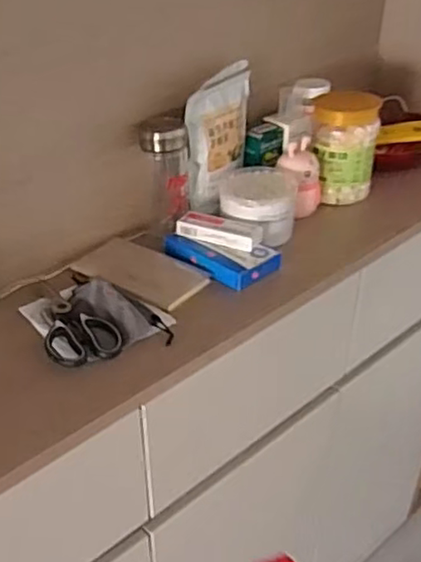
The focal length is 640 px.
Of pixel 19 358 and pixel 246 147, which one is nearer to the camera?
pixel 19 358

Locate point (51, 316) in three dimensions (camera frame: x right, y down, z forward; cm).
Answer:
(-19.7, 4.4, 76.7)

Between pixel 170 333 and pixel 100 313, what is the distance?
0.091 m

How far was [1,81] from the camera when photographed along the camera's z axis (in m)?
0.760

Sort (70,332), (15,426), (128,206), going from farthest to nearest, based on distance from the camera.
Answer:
(128,206), (70,332), (15,426)

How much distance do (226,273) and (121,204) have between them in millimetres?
193

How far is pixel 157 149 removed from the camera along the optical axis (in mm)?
861

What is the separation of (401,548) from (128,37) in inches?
52.70

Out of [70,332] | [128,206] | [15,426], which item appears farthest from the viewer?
[128,206]

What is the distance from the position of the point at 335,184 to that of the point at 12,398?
58.2 centimetres

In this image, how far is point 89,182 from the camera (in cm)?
87.1

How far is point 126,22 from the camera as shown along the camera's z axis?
85.0 centimetres

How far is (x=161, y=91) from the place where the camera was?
3.068 ft

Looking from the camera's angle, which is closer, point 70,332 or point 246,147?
point 70,332

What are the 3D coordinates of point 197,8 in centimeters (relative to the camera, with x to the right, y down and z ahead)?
(-2.4, -37.2, 92.6)

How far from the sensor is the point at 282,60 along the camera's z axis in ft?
3.462

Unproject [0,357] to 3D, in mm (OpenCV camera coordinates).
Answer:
(-241, 88, 706)

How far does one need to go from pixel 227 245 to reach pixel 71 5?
1.149 feet

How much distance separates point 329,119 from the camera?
100.8 cm

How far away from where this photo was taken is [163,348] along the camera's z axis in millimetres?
731

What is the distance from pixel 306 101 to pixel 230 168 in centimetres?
16.9

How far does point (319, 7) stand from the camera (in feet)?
3.572

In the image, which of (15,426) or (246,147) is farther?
(246,147)
